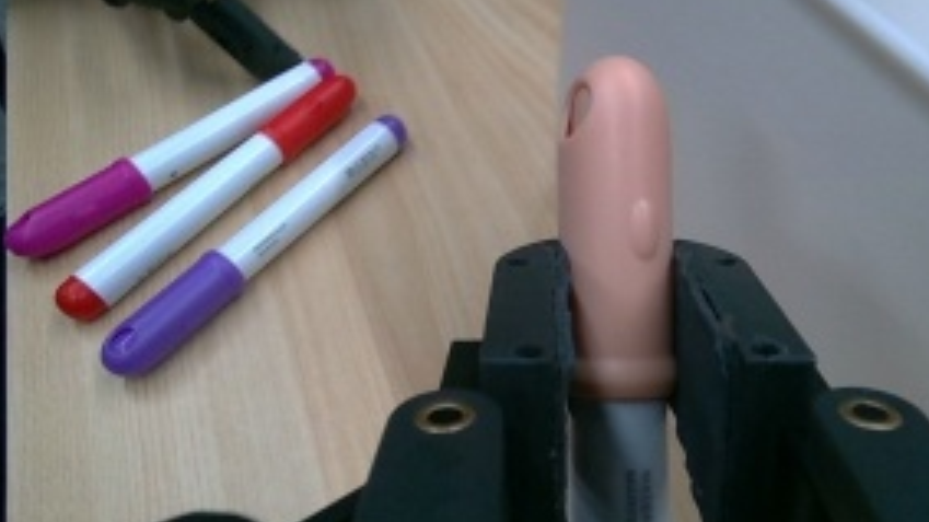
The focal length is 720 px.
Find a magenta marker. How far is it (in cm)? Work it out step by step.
Location: (116, 192)
Endpoints: (12, 248), (333, 69)
Span in pixels = √((333 − 12)² + (248 − 69)²) = 368 px
Real span ≈ 13.3 cm
Depth = focal length × real span ÷ span in pixels = 720 × 13.3 ÷ 368 = 26.0 cm
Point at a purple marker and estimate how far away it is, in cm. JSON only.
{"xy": [178, 310], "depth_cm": 22.5}
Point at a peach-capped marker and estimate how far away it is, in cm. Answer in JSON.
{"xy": [612, 146], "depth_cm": 10.6}
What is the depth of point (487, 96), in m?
0.32
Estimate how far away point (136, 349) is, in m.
0.22
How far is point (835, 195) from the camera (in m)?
0.13
